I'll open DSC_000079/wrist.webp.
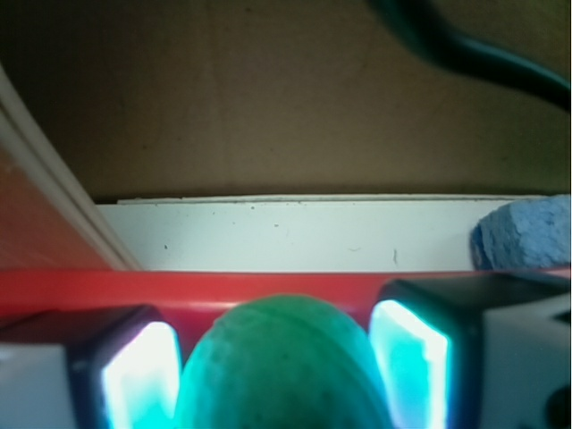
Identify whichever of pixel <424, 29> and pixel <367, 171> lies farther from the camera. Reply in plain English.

My answer is pixel <367, 171>.

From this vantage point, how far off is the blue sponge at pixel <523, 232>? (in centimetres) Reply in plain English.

It's about 8.4 cm away.

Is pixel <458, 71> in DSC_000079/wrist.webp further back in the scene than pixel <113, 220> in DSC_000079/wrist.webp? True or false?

false

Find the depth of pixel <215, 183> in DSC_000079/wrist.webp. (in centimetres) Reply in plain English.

I'd say 11.2 cm.

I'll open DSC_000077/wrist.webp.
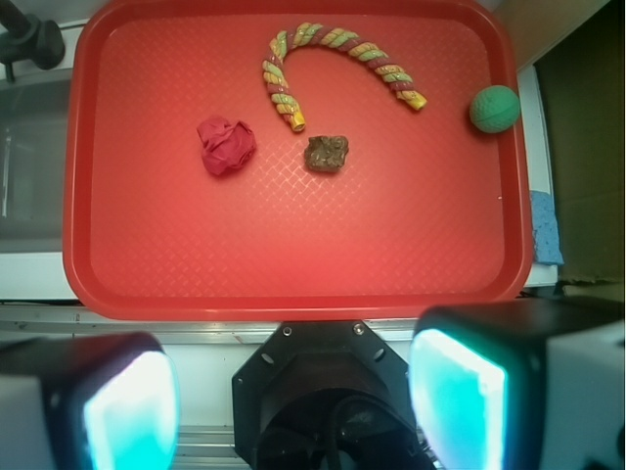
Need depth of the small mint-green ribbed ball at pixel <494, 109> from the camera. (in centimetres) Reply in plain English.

It's 26.2 cm away.

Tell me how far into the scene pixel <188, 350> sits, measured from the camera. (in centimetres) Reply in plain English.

That's 28.1 cm.

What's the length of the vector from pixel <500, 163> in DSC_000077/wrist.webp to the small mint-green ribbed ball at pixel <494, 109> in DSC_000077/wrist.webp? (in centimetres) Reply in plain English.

approx 5.4 cm

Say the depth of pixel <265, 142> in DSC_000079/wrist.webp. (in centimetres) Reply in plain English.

Depth: 9.8 cm.

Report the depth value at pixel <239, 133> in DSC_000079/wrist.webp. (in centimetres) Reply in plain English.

9.6 cm.

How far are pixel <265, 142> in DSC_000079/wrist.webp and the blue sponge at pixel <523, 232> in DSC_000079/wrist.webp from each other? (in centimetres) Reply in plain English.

Looks like 8.5 cm.

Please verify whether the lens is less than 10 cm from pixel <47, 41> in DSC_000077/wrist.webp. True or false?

false

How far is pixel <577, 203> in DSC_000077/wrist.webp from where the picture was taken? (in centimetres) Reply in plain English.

I'd say 27.4 cm.

